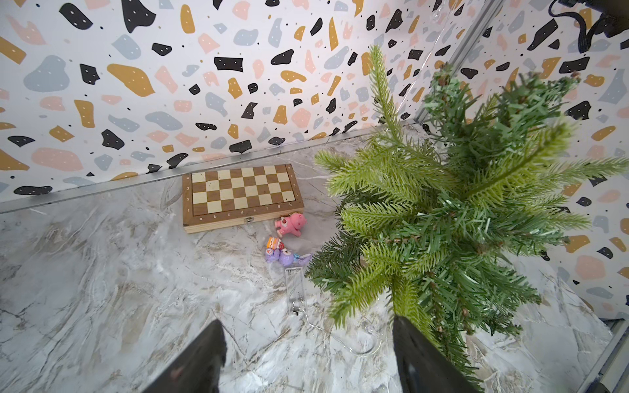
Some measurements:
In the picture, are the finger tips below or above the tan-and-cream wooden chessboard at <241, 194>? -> The finger tips appear below the tan-and-cream wooden chessboard at <241, 194> in the picture.
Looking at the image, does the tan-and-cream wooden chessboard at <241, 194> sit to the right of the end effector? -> No
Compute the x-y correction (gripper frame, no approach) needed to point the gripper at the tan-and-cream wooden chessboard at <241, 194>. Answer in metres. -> In the end effector's frame, pointing the fingers straight at the tan-and-cream wooden chessboard at <241, 194> calls for a shift of 0.146 m left and 0.105 m down.
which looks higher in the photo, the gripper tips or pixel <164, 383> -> The gripper tips are higher in the photo.
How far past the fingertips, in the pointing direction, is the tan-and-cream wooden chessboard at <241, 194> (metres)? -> The gripper's remaining advance to be level with the tan-and-cream wooden chessboard at <241, 194> is 0.363 m.
